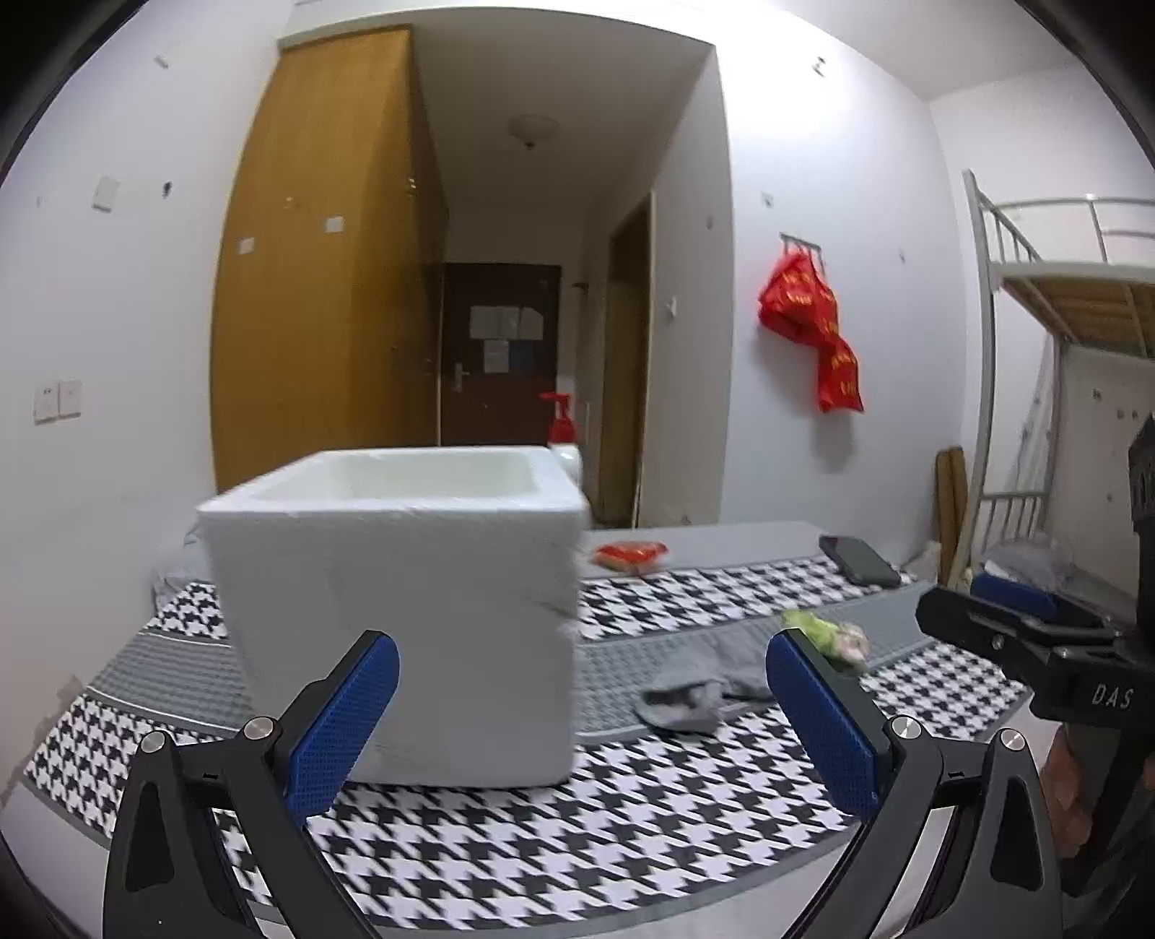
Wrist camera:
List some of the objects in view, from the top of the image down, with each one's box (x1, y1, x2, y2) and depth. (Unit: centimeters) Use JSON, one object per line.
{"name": "brown door", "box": [211, 30, 440, 490], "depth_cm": 121.7}
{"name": "white ceiling lamp", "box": [507, 114, 560, 151], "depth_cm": 199.0}
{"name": "brown door", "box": [596, 197, 651, 527], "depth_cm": 278.4}
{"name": "red plastic bag", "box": [759, 247, 864, 412], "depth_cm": 126.1}
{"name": "brown door", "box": [441, 264, 561, 446], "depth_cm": 369.3}
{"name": "white red pump bottle", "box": [540, 392, 582, 489], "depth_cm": 45.9}
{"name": "white foam box", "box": [199, 447, 588, 787], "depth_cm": 16.9}
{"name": "black smartphone", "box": [819, 535, 902, 588], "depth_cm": 51.1}
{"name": "red snack packet", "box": [593, 541, 668, 575], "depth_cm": 50.4}
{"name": "green plush toy", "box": [781, 610, 869, 671], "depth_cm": 30.4}
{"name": "gray cloth", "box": [635, 633, 772, 733], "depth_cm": 28.0}

